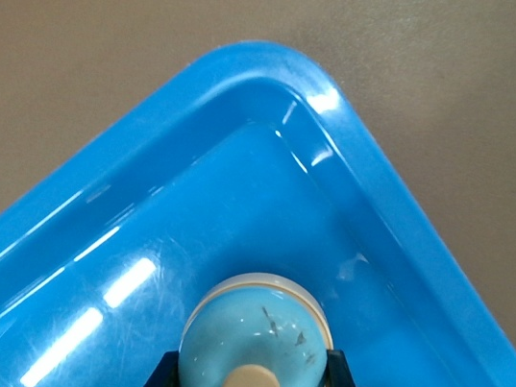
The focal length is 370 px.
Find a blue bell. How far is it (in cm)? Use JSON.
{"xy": [254, 357], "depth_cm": 12.7}
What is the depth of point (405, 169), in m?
0.169
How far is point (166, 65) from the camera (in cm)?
16.3
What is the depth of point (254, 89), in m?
0.138
